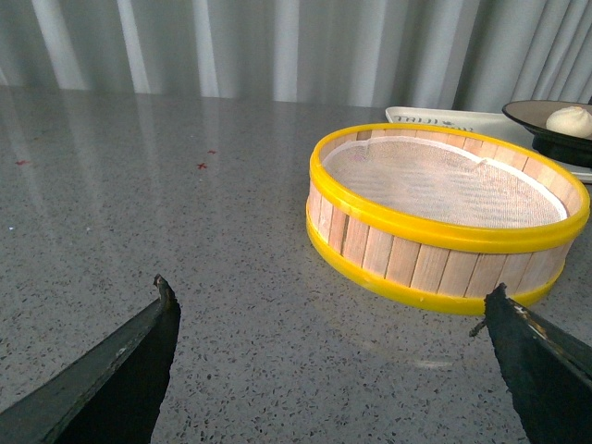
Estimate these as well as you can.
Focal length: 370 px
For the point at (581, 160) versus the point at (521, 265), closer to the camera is the point at (521, 265).
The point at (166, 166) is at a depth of 0.44 m.
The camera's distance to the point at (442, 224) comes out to 0.22 m.
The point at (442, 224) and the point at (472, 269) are 0.04 m apart.
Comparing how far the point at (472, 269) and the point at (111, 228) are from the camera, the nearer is the point at (472, 269).
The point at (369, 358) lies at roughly 0.22 m from the camera.
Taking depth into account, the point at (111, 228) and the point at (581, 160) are 0.57 m apart.
